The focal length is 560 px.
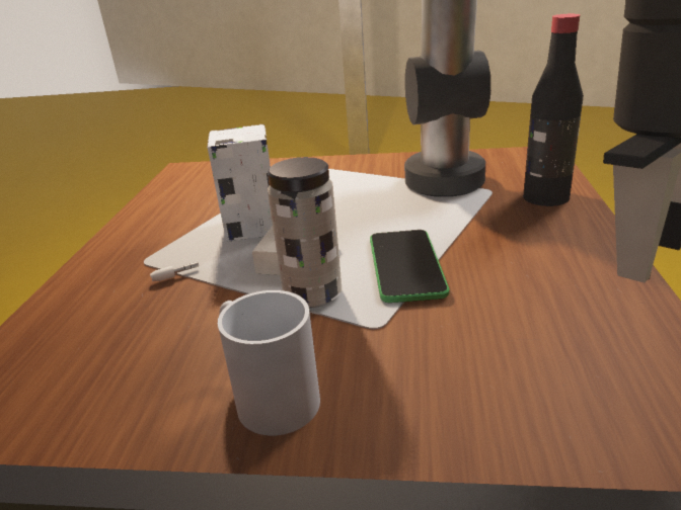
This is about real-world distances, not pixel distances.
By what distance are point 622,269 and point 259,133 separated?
1.566 ft

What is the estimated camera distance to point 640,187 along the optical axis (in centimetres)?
29.8

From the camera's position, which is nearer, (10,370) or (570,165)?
(10,370)

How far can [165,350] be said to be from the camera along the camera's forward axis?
53.4 cm

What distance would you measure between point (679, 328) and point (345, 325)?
301 millimetres

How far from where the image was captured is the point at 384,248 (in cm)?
65.8

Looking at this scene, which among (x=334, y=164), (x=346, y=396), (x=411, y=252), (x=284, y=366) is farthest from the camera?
(x=334, y=164)

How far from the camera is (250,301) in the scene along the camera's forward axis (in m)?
0.444

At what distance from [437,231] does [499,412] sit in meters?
0.309

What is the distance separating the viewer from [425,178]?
789 millimetres

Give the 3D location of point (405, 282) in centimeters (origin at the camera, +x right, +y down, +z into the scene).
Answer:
(6.8, 2.9, 58.9)

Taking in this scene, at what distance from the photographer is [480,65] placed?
734mm

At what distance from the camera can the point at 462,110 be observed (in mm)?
754

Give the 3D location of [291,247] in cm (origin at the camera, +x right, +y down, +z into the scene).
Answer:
(-4.8, -0.7, 53.7)

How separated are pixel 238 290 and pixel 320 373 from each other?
17.2cm

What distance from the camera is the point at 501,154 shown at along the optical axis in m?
0.935

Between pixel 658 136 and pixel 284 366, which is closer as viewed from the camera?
pixel 658 136

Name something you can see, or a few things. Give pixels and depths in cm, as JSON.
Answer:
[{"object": "box", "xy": [241, 180], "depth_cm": 68.7}, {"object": "mug", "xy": [271, 365], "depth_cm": 39.7}, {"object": "jar", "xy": [305, 229], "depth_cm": 52.5}, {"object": "plug", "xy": [170, 271], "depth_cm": 64.4}]
